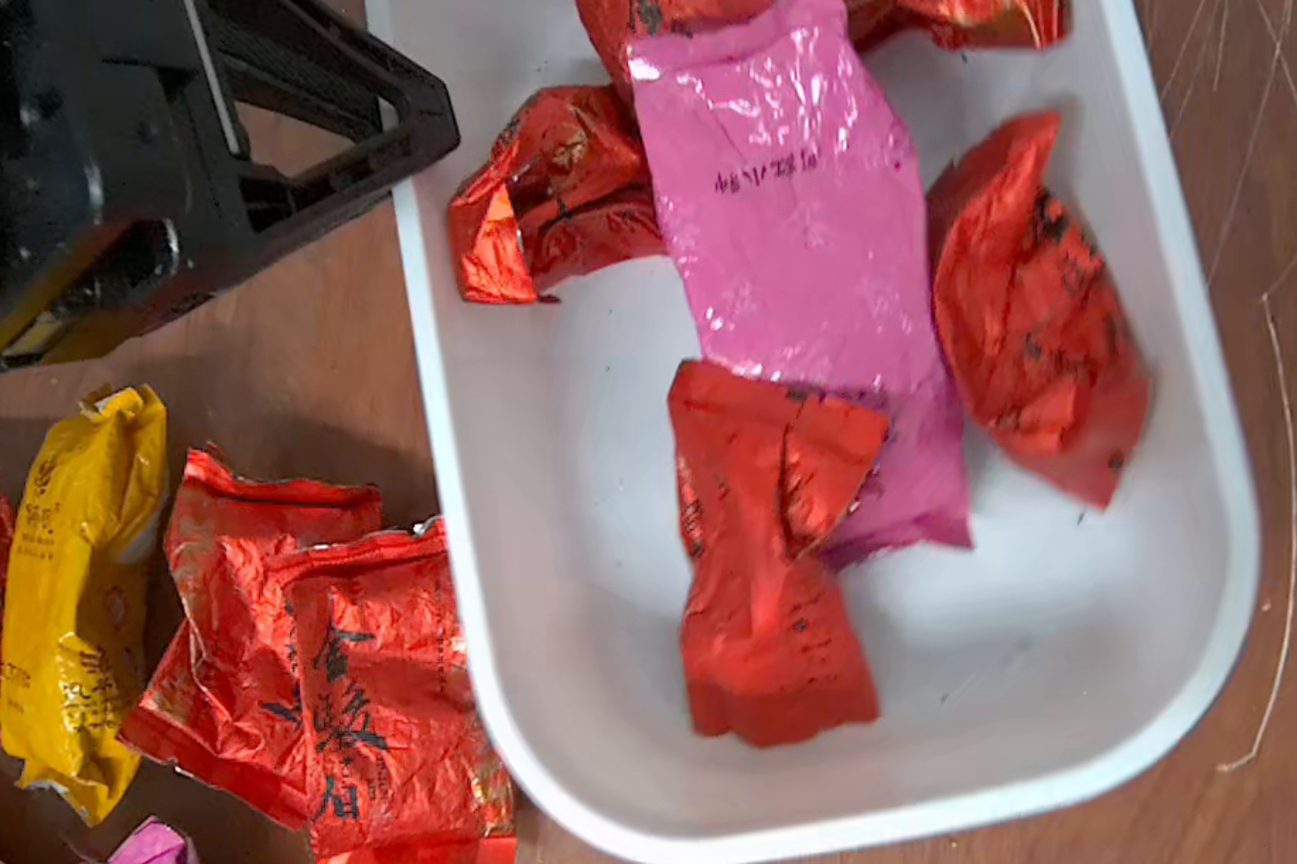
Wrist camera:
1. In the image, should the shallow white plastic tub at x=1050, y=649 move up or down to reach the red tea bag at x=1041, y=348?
up
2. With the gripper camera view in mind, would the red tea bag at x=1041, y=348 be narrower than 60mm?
yes
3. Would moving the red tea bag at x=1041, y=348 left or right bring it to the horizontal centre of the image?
left
